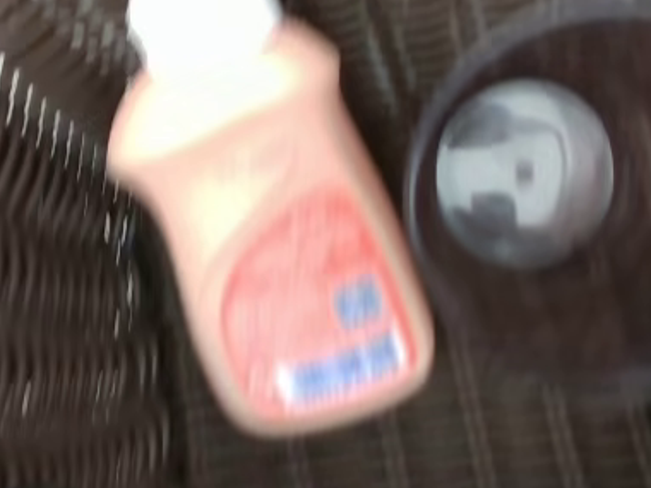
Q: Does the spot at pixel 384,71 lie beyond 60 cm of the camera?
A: no
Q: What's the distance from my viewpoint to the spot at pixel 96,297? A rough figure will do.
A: The depth is 25 cm.
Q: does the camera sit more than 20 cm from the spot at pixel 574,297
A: yes
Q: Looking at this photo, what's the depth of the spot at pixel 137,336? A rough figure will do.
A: Roughly 27 cm.
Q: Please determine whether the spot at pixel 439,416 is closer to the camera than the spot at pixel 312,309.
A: no
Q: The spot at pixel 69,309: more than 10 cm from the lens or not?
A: yes
